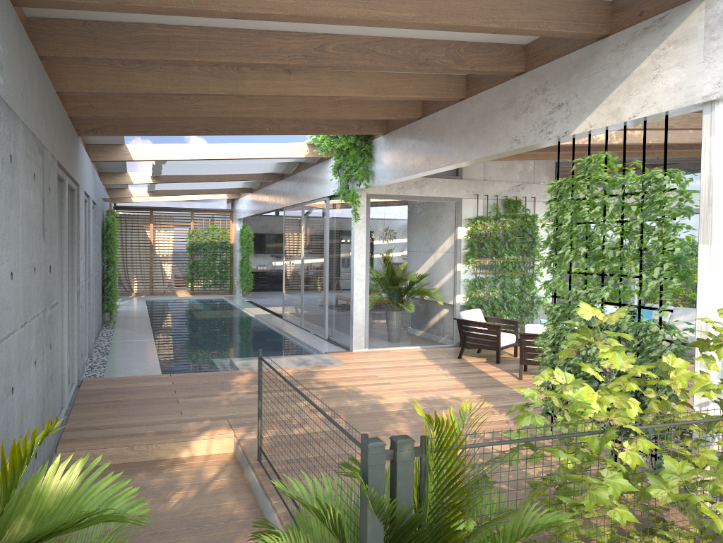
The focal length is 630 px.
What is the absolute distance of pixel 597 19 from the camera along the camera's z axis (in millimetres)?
4813

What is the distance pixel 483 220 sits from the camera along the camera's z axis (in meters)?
11.1

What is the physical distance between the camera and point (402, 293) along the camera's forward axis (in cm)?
1084

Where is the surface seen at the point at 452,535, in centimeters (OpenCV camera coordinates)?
(40, 115, 272)

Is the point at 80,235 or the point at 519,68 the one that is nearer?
the point at 519,68

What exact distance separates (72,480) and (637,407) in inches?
103

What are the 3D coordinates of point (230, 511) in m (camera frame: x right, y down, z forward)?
(-0.95, 1.73, 4.53)

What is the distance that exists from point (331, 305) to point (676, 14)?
852 centimetres

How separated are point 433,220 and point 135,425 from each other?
6475 mm

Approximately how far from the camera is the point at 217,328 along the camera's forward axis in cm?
1396

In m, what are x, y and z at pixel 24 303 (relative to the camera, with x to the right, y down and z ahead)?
(-2.05, 0.19, 3.80)

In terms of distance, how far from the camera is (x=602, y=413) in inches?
121

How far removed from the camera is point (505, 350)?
10876 millimetres

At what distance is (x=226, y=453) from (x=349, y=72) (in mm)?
3973

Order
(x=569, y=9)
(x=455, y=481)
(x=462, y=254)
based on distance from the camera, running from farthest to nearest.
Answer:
(x=462, y=254)
(x=569, y=9)
(x=455, y=481)

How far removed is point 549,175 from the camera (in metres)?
11.8

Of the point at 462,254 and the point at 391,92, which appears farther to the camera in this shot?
the point at 462,254

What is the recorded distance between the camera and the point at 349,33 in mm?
5283

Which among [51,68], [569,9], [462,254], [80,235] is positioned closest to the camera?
[569,9]

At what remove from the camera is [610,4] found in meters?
4.85

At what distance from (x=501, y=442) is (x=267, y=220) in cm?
2296

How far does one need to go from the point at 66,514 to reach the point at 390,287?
8665 millimetres

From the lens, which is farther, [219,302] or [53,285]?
[219,302]
